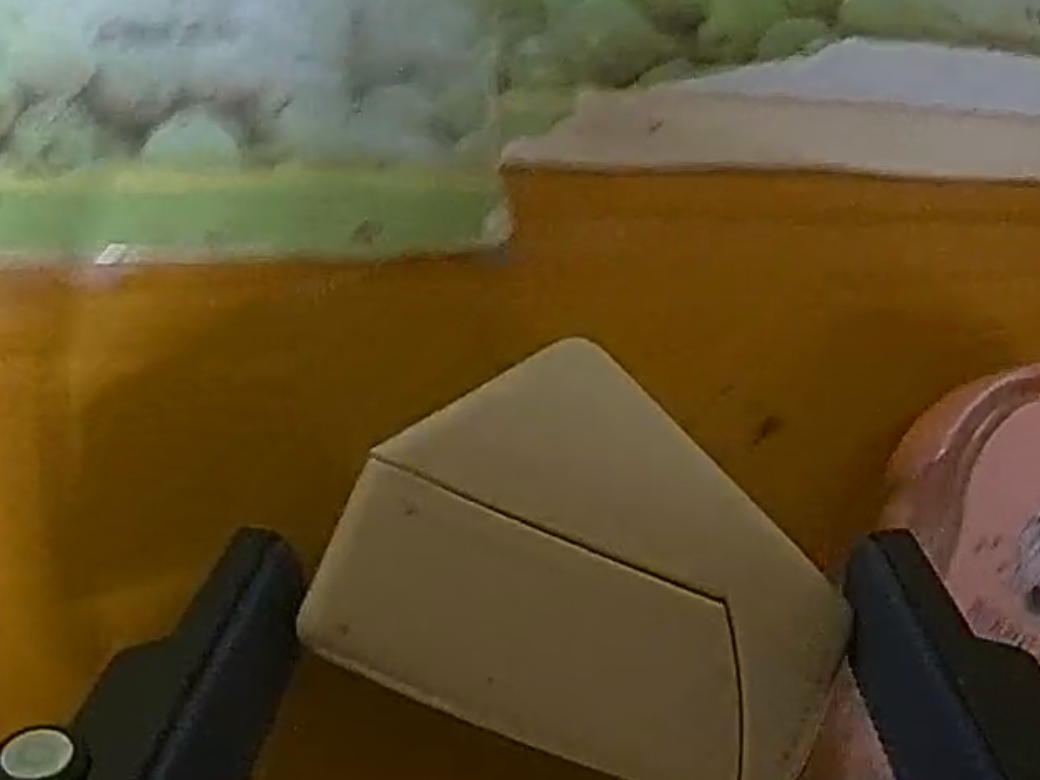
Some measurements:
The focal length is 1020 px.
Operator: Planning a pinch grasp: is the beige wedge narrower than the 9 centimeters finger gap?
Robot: Yes.
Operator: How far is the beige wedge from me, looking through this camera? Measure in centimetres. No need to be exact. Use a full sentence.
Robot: The beige wedge appears at a camera distance of 11 centimeters.
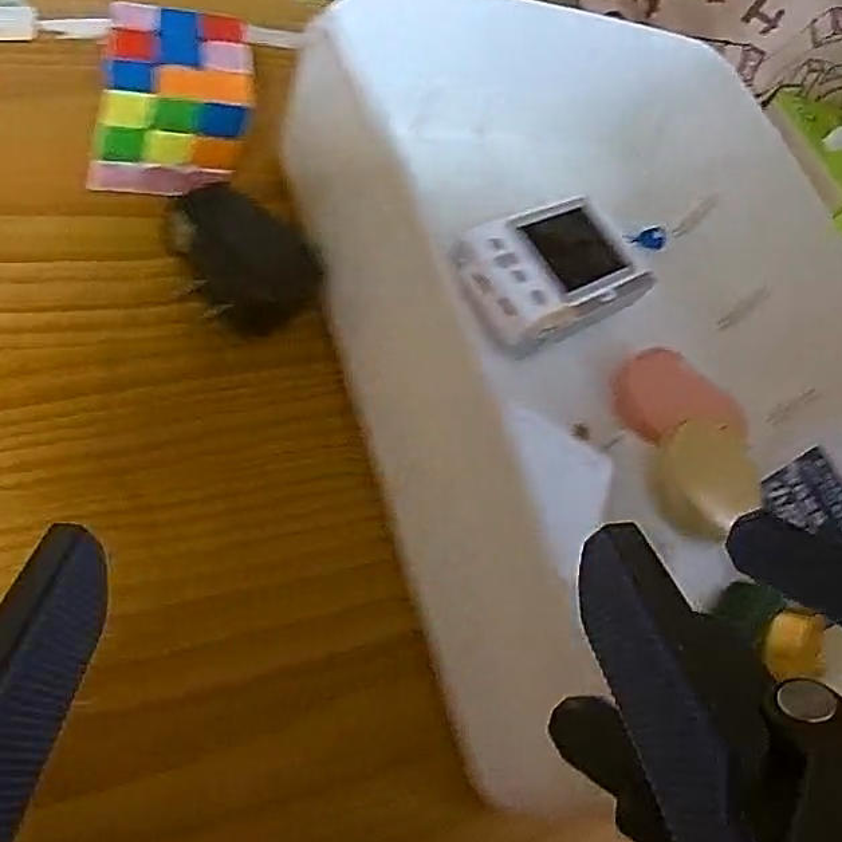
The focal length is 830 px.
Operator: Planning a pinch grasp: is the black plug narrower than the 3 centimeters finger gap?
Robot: No.
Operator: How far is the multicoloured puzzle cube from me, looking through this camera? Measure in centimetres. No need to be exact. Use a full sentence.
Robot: The multicoloured puzzle cube appears at a camera distance of 28 centimeters.
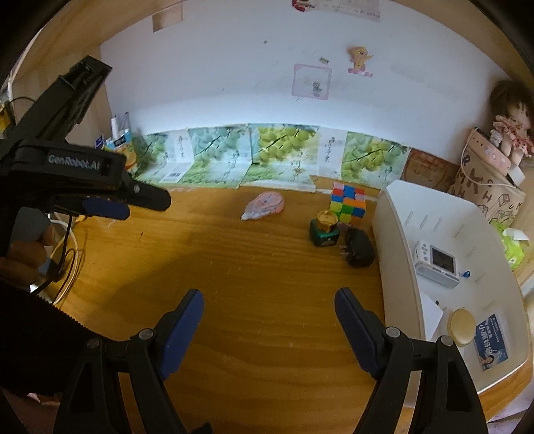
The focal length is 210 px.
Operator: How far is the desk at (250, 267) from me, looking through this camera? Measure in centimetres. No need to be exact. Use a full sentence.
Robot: The desk appears at a camera distance of 28 centimeters.
